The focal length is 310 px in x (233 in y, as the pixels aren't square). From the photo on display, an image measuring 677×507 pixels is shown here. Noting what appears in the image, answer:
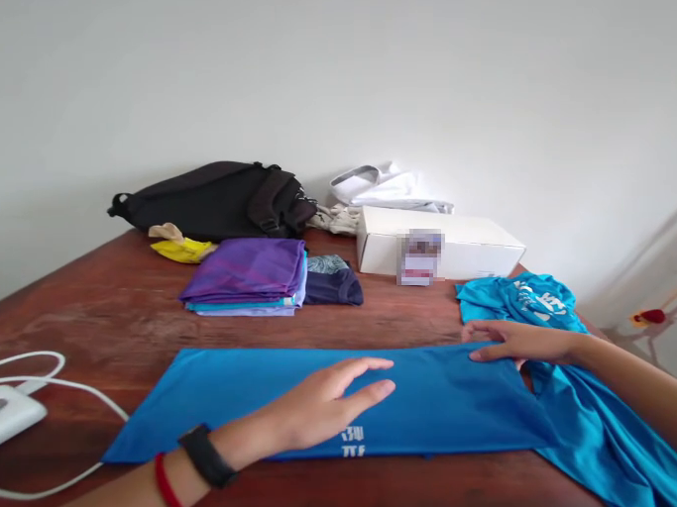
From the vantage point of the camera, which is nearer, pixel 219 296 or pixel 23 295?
pixel 219 296

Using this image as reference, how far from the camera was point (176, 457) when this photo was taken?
0.749 ft

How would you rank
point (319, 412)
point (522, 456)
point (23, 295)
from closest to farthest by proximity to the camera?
point (319, 412) < point (522, 456) < point (23, 295)

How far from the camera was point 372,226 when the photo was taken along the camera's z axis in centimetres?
63.4

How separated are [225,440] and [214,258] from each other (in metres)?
0.40

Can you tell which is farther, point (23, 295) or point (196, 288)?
point (23, 295)

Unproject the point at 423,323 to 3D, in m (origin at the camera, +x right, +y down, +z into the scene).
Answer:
(0.147, 0.159, 0.511)

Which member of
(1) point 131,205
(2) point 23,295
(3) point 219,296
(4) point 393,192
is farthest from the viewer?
(4) point 393,192

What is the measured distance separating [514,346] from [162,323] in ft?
1.64

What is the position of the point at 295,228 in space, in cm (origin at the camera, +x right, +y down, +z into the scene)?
(-9.1, -7.1, 68.5)

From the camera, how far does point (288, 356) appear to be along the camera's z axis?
412 millimetres

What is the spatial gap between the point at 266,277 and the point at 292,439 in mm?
328

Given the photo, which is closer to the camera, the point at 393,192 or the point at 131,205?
the point at 131,205

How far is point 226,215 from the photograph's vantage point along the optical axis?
0.72 meters

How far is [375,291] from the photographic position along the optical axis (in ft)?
2.00

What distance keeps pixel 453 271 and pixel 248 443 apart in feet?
1.68

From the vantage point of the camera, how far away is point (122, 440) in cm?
29.9

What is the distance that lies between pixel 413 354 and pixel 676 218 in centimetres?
143.3

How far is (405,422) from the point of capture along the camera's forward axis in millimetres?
328

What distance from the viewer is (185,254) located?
25.39 inches

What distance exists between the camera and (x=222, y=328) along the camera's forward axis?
0.48 m

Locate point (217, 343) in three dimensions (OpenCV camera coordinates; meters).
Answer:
(-0.169, 0.170, 0.445)

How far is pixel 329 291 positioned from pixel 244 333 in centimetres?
16.6
